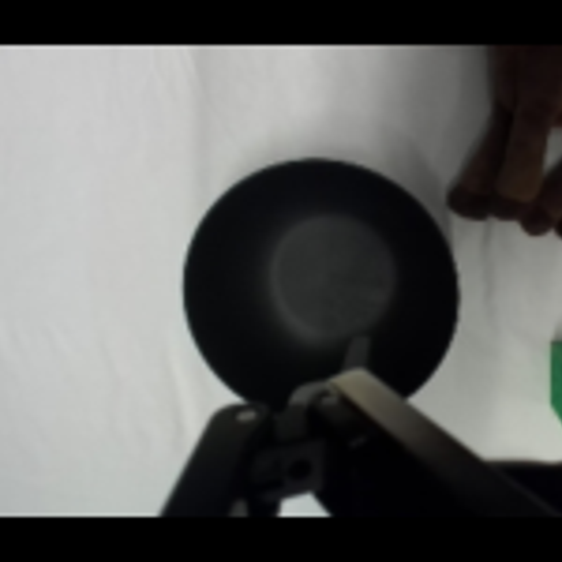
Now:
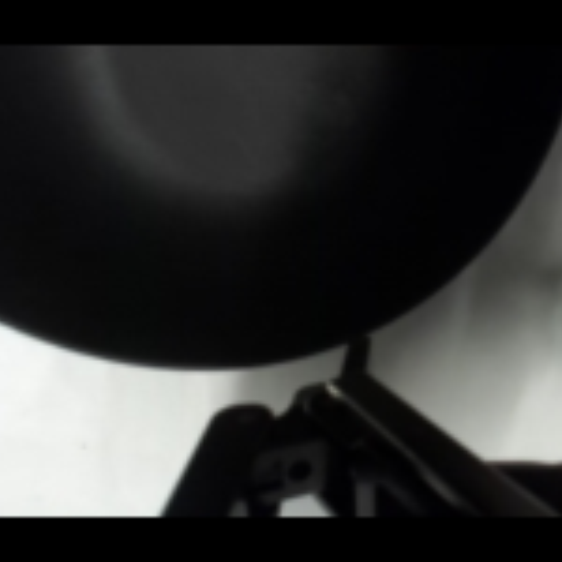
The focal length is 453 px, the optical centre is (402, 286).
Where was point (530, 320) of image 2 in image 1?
[487, 376]
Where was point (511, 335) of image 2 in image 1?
[479, 384]
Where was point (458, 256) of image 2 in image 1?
[428, 372]
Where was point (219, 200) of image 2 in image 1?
[330, 341]
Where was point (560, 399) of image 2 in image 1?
[512, 414]
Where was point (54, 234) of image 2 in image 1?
[274, 373]
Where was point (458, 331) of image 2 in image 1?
[451, 385]
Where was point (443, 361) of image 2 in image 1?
[446, 401]
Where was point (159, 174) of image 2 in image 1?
[304, 334]
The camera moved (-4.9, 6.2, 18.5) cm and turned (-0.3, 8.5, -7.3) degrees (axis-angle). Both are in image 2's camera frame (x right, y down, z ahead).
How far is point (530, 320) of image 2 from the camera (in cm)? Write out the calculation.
Match in image 1: (487, 376)
Lens distortion: small
Without the rotation = (487, 376) rotated by (0.3, -8.5, 7.3) degrees = (407, 378)
Disparity in x = 407 - 530 = -123 px
Pixels from centre = 407 - 402 = 5 px
Depth = (focal length * move right - pixels from centre * move ahead) / disparity = (453 * (-4.9) - 5 * 18.5) / (-123) = (-2219.7 - 92.5) / (-123) = -2312.2 / (-123) = 18.8 cm
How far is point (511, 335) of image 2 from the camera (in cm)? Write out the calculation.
Match in image 1: (479, 384)
Lens distortion: small
Without the rotation = (479, 384) rotated by (0.3, -8.5, 7.3) degrees = (399, 385)
Disparity in x = 399 - 511 = -112 px
Pixels from centre = 399 - 402 = -3 px
Depth = (focal length * move right - pixels from centre * move ahead) / disparity = (453 * (-4.9) - (-3) * 18.5) / (-112) = (-2219.7 - (-55.5)) / (-112) = -2164.2 / (-112) = 19.3 cm
